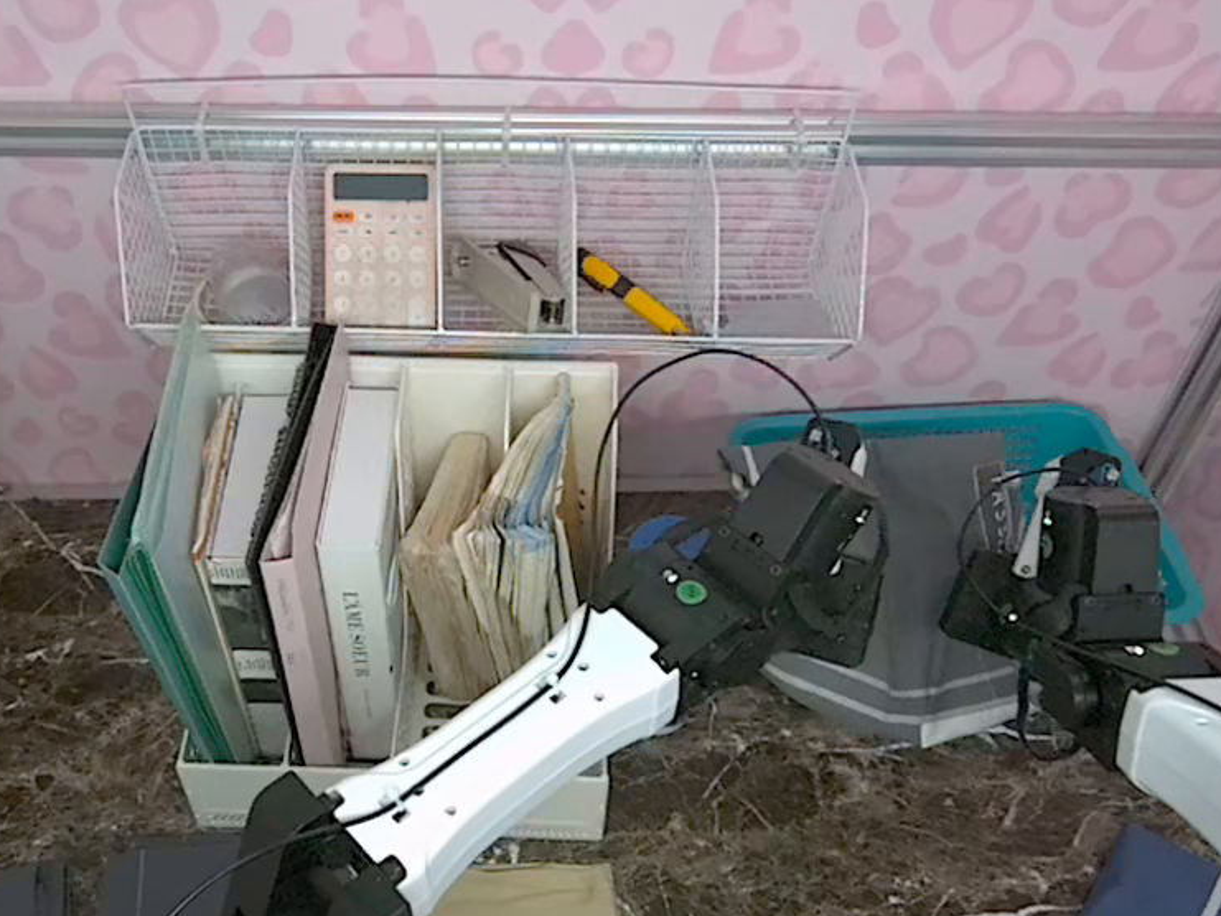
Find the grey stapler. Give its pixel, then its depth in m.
(506, 271), 1.009 m
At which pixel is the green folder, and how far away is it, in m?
(149, 565), 0.771 m
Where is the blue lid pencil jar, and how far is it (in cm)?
(697, 544), 68.4 cm
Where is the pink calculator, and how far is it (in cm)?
(383, 264), 96.6 cm
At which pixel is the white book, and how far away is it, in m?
(358, 542), 0.833 m
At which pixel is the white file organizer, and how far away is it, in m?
(401, 532), 0.933 m
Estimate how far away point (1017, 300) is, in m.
1.11
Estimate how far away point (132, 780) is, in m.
1.03
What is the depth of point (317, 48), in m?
0.94
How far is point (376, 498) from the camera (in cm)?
86.1
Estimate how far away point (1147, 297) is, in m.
1.11
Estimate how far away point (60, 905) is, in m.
0.93
